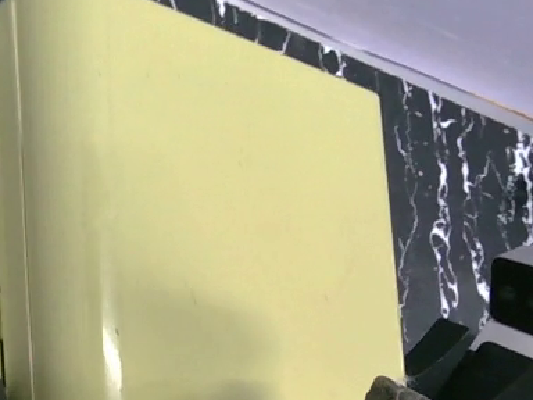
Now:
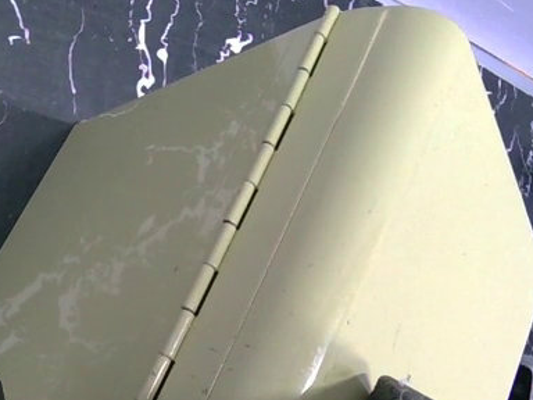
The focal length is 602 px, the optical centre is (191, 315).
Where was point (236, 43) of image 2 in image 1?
hidden
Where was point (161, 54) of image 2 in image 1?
hidden
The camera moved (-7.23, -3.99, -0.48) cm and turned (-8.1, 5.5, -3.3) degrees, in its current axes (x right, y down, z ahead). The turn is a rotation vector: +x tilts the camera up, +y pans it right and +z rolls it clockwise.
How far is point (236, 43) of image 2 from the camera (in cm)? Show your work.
Same point in image 1: hidden, so can't triangulate
Estimated depth ≈ 36.8 cm
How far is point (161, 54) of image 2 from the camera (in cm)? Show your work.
Same point in image 1: hidden, so can't triangulate
Estimated depth ≈ 33.7 cm
